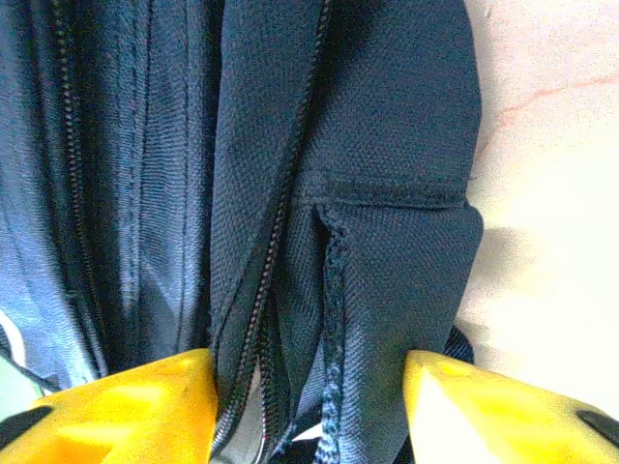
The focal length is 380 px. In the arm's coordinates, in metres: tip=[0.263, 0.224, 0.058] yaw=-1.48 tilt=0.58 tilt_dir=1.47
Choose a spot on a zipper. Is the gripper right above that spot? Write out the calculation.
Zipper: at (252, 353)
Spot straight below the gripper: (313, 367)
Error right in the picture: about -0.009 m
Error up in the picture: about 0.009 m
Picture right, in the arm's axes = (cos(yaw), sin(yaw)) = (cos(-1.48), sin(-1.48)) = (0.091, -0.996)
Picture up, in the arm's axes = (-sin(yaw), cos(yaw)) = (0.996, 0.091)
Move = error right * picture right + error up * picture up = -0.009 * (0.091, -0.996) + 0.009 * (0.996, 0.091) = (0.008, 0.010) m
New position = tip + move = (0.263, 0.224) + (0.008, 0.010) = (0.271, 0.234) m
Distance to move = sqrt(0.008^2 + 0.010^2) = 0.013 m
Lined up (within 0.02 m)? 0.013 < 0.02, so yes
